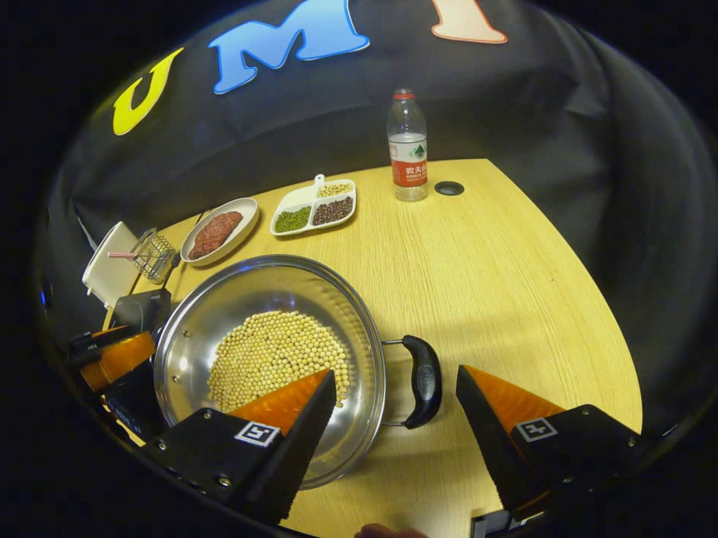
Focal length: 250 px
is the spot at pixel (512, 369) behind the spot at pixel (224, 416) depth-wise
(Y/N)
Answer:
Y.
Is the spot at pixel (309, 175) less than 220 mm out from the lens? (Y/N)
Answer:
N.
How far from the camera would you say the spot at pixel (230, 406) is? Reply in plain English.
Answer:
204 mm or so.
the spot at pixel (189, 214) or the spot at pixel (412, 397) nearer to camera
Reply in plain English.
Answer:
The spot at pixel (412, 397).
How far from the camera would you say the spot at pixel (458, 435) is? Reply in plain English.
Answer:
It's roughly 146 mm from the lens.
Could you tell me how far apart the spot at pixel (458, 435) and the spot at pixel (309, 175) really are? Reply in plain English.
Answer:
My estimate is 603 mm.
